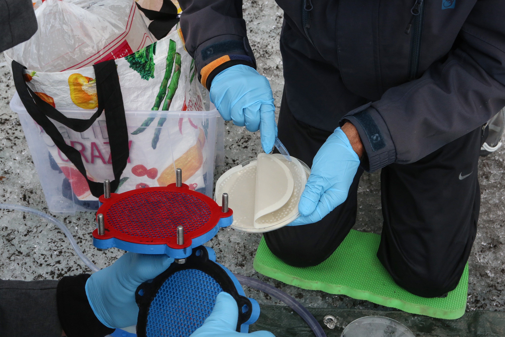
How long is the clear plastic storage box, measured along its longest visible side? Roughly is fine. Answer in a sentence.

I'd put the clear plastic storage box at 40cm.

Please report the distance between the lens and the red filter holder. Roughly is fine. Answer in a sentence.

The depth is 86cm.

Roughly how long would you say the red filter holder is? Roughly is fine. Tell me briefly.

Approximately 20cm.

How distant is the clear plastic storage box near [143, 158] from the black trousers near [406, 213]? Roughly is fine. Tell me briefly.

56cm

